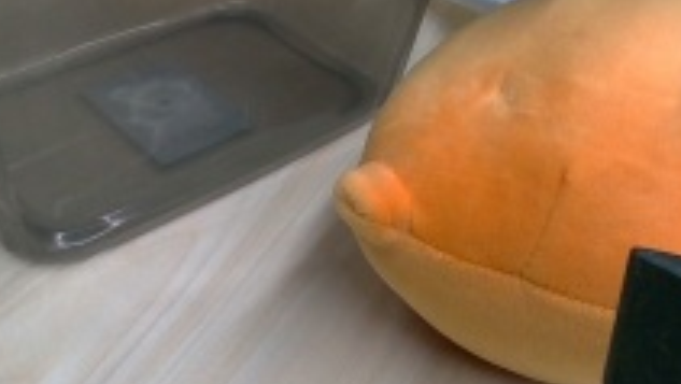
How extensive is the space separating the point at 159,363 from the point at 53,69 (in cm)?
9.6

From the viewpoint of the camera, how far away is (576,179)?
17.5cm

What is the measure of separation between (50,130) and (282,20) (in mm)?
87

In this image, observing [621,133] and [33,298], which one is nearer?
[621,133]

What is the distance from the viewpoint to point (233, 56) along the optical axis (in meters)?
0.234

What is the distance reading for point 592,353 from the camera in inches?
7.14

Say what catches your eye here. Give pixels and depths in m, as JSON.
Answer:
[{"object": "bin", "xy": [153, 82], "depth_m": 0.215}, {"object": "toy", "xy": [605, 162], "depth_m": 0.175}]

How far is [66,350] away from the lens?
0.212 meters

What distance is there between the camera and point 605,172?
17.4cm

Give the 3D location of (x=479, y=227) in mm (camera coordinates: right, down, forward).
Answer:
(33, 9, 183)

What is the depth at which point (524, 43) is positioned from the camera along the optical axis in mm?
203

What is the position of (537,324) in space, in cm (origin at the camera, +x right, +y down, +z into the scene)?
(4.8, 3.3, 18.2)

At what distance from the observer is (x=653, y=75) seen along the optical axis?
0.183 meters

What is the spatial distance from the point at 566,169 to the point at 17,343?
168 mm

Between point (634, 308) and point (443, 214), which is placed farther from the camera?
point (443, 214)

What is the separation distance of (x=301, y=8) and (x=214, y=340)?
11.6 centimetres

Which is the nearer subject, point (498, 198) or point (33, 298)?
point (498, 198)

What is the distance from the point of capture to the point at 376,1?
0.272 m
